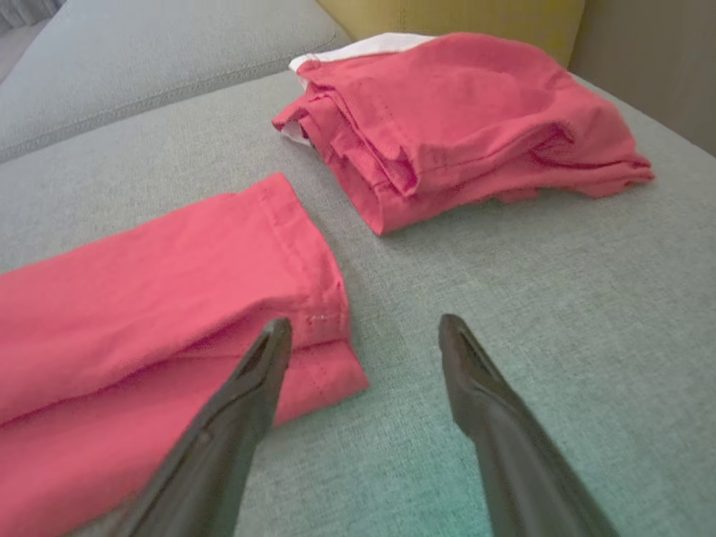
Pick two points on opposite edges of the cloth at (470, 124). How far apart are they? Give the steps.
Real size ≈ 13.8 cm
Edge pixels: (318, 150), (607, 101)
Size in pixels = √((607 − 318)² + (150 − 101)²) = 293 px
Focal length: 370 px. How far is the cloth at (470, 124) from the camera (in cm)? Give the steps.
Distance = focal length × real size ÷ size in pixels = 370 × 13.8 ÷ 293 = 17.4 cm
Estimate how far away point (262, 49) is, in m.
0.46
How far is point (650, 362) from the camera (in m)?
0.14
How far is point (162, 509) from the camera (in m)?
0.06
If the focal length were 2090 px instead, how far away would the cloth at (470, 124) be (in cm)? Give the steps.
Distance = focal length × real size ÷ size in pixels = 2090 × 13.8 ÷ 293 = 98.4 cm
